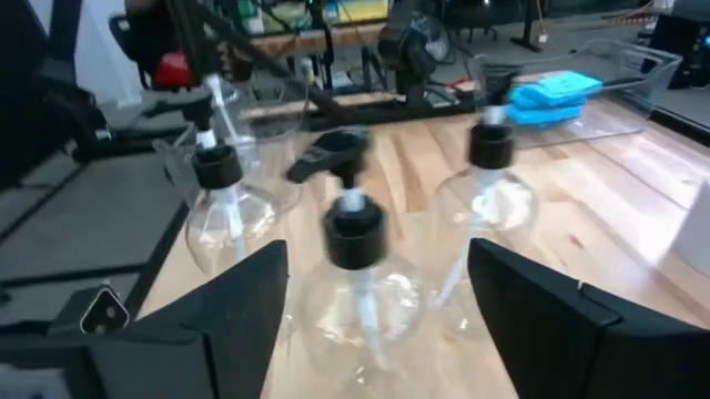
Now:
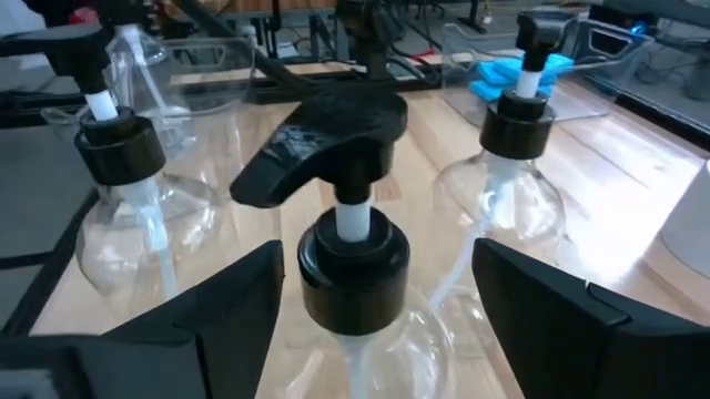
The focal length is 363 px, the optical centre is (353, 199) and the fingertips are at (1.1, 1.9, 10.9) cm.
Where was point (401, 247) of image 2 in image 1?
[381, 216]
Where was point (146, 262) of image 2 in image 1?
[228, 243]
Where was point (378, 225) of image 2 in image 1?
[368, 202]
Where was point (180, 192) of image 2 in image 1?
[251, 196]
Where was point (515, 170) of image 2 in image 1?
[494, 178]
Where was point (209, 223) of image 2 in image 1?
[270, 218]
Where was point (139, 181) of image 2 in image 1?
[226, 187]
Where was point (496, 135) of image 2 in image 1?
[476, 152]
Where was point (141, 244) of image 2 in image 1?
[226, 231]
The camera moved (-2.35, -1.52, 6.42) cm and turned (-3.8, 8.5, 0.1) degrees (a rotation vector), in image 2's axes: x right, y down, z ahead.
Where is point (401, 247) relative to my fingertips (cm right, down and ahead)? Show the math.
Same point in image 1: (381, 216)
Lens distortion: small
With the camera's turn undone = (381, 216) rotated by (3.8, -8.5, -0.1) degrees = (327, 192)
Shift in x = 327 - 401 = -74 px
Pixels from centre = 327 - 353 = -26 px
Depth = (focal length * move right - pixels from centre * move ahead) / shift = (363 * (-2.35) - (-26) * 6.42) / (-74) = (-853.05 - (-166.92)) / (-74) = -686.13 / (-74) = 9.3 cm
Right of the camera = (x - centre x) * depth / focal length = (401 - 353) * 9.3 / 363 = 1.2 cm
Down from the camera = (y - centre y) * depth / focal length = (247 - 199) * 9.3 / 363 = 1.2 cm
Offset = (right, down, depth) - fingertips = (1.2, 1.2, 9.3) - (1.1, 1.9, 10.9) = (0.1, -0.7, -1.6) cm
Between the fingers? maybe
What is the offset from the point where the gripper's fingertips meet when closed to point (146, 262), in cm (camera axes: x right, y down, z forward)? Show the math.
Same point in image 1: (228, 243)
Lens distortion: small
With the camera's turn undone = (228, 243) rotated by (3.8, -8.5, -0.1) degrees = (165, 221)
Shift in y = 221 - 262 = -41 px
Pixels from centre = 221 - 199 = 22 px
Depth = (focal length * move down - pixels from centre * move ahead) / shift = (363 * (-1.52) - 22 * 6.42) / (-41) = (-551.76 - 141.24) / (-41) = -693 / (-41) = 16.9 cm
Right of the camera = (x - centre x) * depth / focal length = (146 - 353) * 16.9 / 363 = -9.6 cm
Down from the camera = (y - centre y) * depth / focal length = (262 - 199) * 16.9 / 363 = 2.9 cm
Offset = (right, down, depth) - fingertips = (-9.6, 2.9, 16.9) - (1.1, 1.9, 10.9) = (-10.7, 1.0, 6.0) cm
Between the fingers? no
